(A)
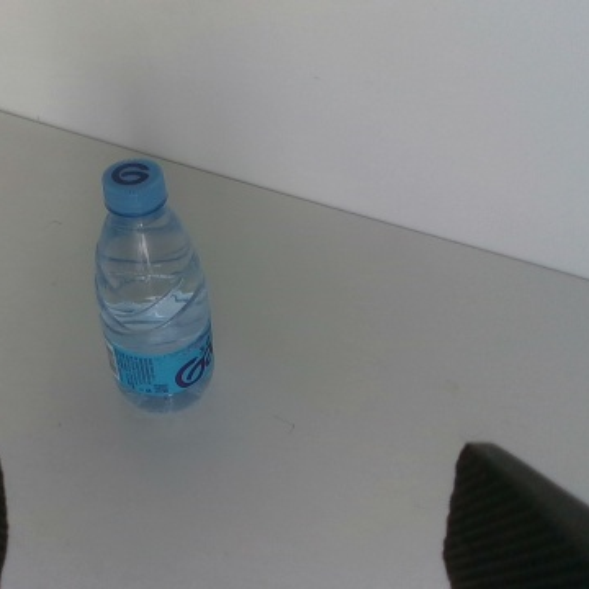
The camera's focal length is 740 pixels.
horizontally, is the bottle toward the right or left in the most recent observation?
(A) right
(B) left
(B) left
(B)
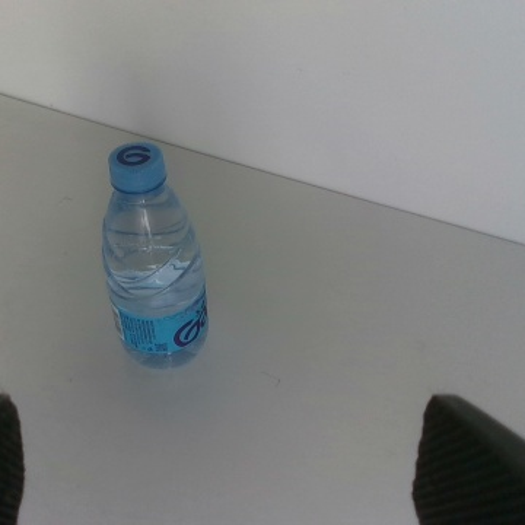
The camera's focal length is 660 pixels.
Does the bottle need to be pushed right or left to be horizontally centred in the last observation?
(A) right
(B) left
(A) right
